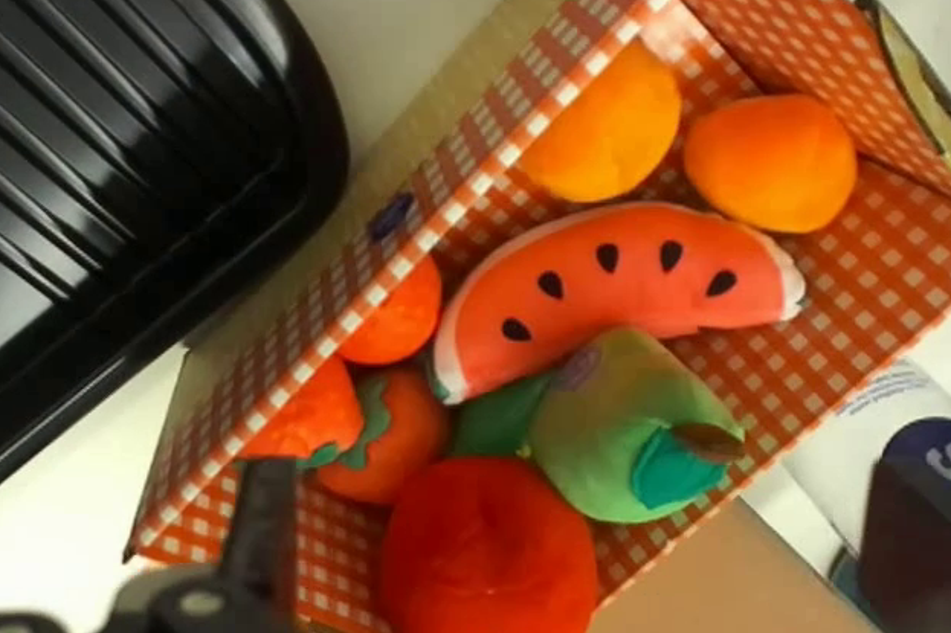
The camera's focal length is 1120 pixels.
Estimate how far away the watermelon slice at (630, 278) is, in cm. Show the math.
True span ≈ 12.2 cm
Edges: (438, 327), (774, 242)
Span in pixels = sqrt((774 - 438)^2 + (327 - 242)^2) = 347 px
Depth = focal length * true span / span in pixels = 1120 * 12.2 / 347 = 39.4 cm
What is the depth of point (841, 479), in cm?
46.6
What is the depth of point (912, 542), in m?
0.149
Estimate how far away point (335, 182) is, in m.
0.373
